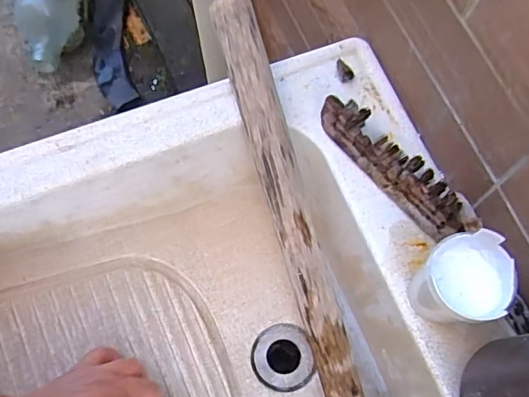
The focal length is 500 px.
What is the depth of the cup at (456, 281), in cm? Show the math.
Edge pixels: (407, 288), (518, 288)
Physical size parallel to the image plane ≈ 7.9 cm
Size in the image = 518 − 407 = 111 px
Distance from the camera = focal length × physical size / size in the image = 500 × 7.9 / 111 = 35.6 cm
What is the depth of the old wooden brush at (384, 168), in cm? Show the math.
Edge pixels: (326, 97), (461, 232)
Physical size parallel to the image plane ≈ 15.2 cm
Size in the image = √((461 − 326)² + (232 − 97)²) = 191 px
Distance from the camera = focal length × physical size / size in the image = 500 × 15.2 / 191 = 39.8 cm
